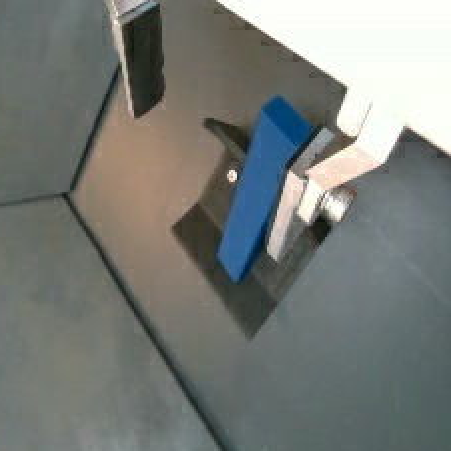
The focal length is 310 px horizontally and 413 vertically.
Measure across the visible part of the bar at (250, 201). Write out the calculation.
True size ≈ 14.8 cm
Edges: (222, 266), (292, 107)
Size in pixels = sqrt((292 - 222)^2 + (266 - 107)^2) = 174 px
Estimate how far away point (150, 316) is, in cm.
40.9
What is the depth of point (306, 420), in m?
0.316
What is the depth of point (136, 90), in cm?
15.7
